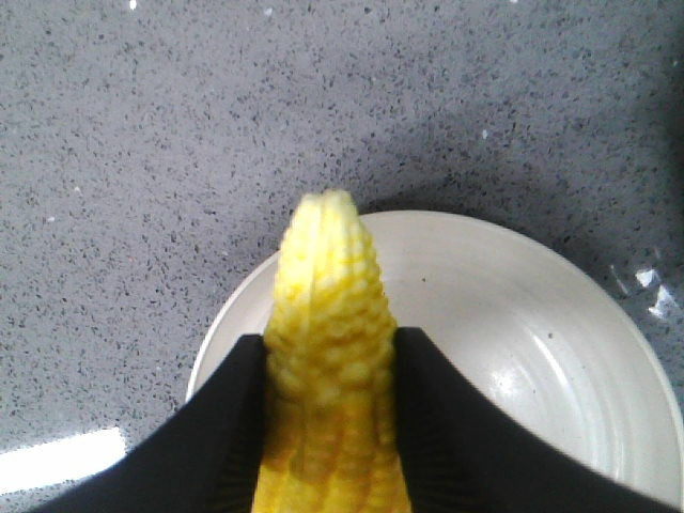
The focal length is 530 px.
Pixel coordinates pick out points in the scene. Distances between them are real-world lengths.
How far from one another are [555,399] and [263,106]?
0.583 ft

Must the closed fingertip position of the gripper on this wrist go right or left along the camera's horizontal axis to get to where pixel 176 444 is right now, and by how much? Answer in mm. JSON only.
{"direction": "left", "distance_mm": 22}

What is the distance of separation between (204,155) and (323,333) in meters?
0.17

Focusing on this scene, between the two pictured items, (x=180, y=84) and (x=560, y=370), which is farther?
(x=180, y=84)

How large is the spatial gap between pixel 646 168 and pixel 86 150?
0.26m

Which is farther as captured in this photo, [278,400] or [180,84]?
[180,84]

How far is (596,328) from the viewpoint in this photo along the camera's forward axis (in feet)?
0.65

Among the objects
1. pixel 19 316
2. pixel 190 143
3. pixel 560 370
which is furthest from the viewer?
pixel 19 316

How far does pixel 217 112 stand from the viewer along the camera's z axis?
25.3cm

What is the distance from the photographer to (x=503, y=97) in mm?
223

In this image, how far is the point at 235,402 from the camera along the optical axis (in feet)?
0.28

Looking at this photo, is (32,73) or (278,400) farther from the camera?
(32,73)

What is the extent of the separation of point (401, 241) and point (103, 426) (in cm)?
17.9

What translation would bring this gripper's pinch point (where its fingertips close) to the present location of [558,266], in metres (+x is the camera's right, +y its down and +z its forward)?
(0.084, -0.018, 0.075)

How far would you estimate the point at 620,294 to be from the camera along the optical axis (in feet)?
0.70

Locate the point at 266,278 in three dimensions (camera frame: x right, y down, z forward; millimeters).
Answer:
(-26, 18, 222)

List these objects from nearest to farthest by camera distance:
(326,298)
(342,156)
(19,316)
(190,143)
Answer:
1. (326,298)
2. (342,156)
3. (190,143)
4. (19,316)

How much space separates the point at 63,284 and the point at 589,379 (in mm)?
248

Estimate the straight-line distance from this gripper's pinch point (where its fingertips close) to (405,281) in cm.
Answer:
10.7

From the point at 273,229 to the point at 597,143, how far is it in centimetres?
14.1

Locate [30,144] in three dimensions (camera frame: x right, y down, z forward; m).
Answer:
(-0.157, -0.047, 0.279)

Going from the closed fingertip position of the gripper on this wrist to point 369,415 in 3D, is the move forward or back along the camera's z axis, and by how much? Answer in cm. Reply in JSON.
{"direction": "back", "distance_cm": 3.8}

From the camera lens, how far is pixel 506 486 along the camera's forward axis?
62 millimetres

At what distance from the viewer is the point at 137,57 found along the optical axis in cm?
26.6

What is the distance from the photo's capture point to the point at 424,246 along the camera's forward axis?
0.695 ft

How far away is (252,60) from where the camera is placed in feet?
0.82

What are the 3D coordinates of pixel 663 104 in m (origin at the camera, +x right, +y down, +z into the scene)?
(0.133, -0.052, 0.212)
